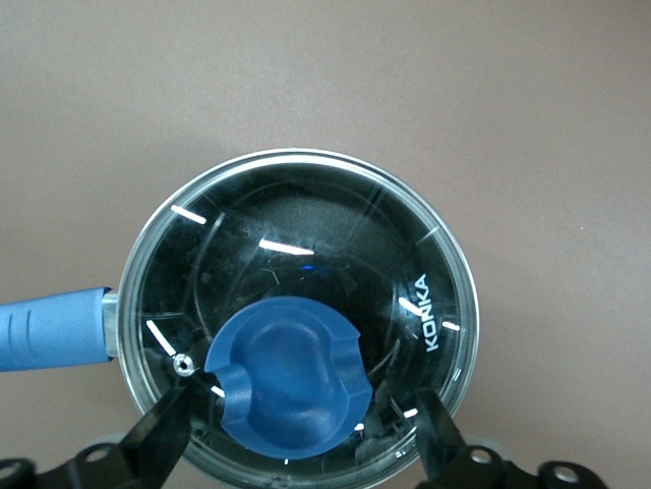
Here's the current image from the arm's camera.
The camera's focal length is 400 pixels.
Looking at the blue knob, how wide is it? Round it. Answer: 5cm
